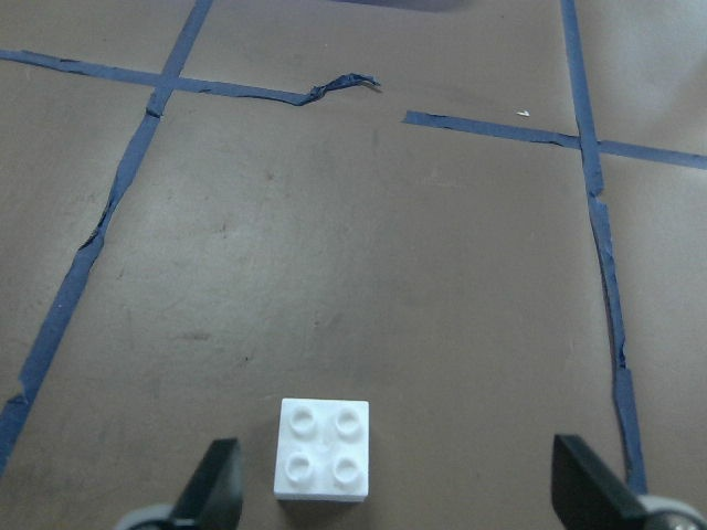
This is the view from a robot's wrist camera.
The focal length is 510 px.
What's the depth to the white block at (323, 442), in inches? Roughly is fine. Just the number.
7
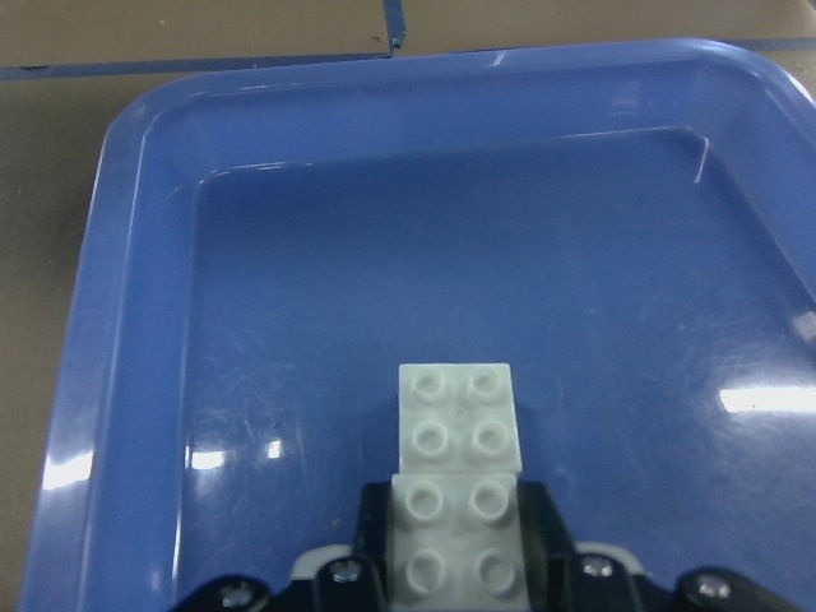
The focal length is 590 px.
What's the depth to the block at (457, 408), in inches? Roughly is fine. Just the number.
6
